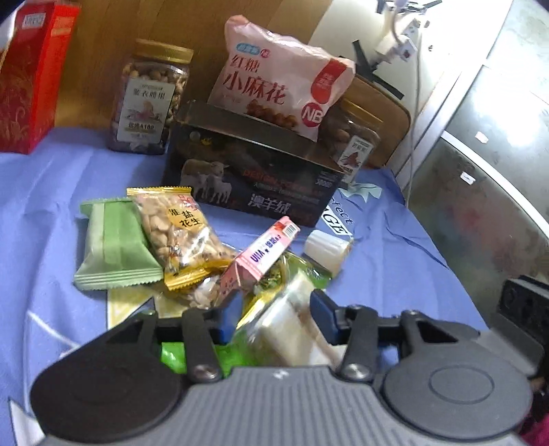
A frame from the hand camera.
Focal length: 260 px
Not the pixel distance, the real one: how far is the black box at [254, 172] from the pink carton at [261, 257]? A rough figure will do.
11 cm
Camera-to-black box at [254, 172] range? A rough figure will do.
26 cm
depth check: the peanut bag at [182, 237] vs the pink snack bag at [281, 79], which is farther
the pink snack bag
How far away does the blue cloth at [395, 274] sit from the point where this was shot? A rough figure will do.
33 cm
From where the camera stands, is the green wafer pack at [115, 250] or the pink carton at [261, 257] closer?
the green wafer pack
